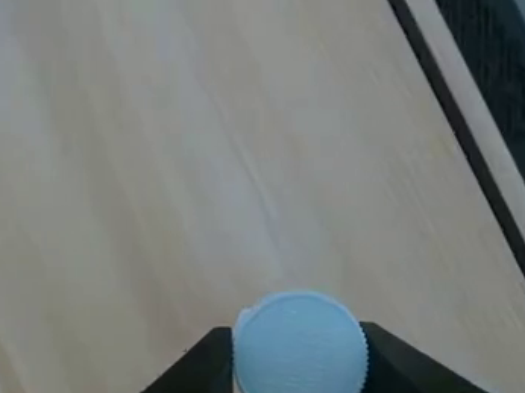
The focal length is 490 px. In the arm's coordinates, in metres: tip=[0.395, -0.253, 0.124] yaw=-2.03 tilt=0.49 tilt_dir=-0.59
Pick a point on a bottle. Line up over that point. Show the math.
Bottle: pixel (299, 357)
Going straight down, the gripper lands at: (288, 347)
Gap right in the image: about 0.000 m
Gap up in the image: about -0.001 m
Image right, in the arm's axes = (cos(yaw), sin(yaw)) = (cos(-2.03), sin(-2.03)) = (-0.443, -0.896)
Image up, in the arm's axes = (-sin(yaw), cos(yaw)) = (0.896, -0.443)
Move = gap right * image right + gap up * image up = 0.000 * (-0.443, -0.896) + (-0.001) * (0.896, -0.443) = (-0.001, 0.000) m
Goal = tip + move = (0.395, -0.253) + (-0.001, 0.000) = (0.394, -0.253) m
Length of the move = sqrt((-0.001)^2 + 0.000^2) = 0.001 m
Lined up before the move (within 0.02 m)? 0.001 < 0.02, so yes
